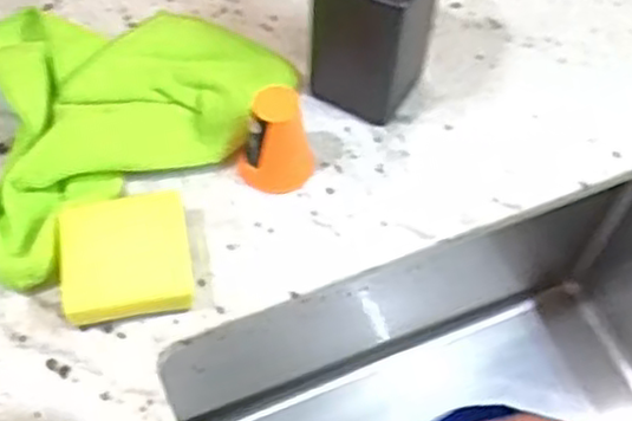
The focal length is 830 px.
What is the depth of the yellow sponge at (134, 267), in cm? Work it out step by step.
Edges: (58, 259), (192, 259)
Actual size: about 8.5 cm
Size in pixels = 192 - 58 = 134 px
Depth = focal length * actual size / size in pixels = 830 * 8.5 / 134 = 52.6 cm
